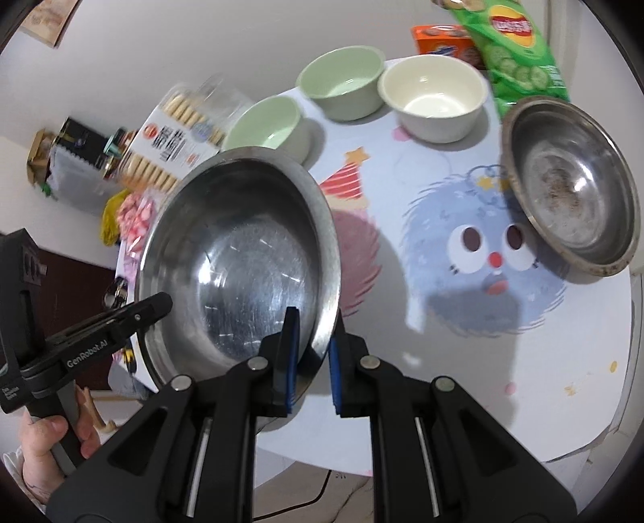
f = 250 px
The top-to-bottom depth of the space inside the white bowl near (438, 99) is 5.6 cm.
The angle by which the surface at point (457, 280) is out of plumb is 90 deg.
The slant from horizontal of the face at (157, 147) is 75 deg.
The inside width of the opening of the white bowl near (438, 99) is 10.4 cm.
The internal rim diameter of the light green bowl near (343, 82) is 10.6 cm.
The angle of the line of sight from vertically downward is 27 deg.
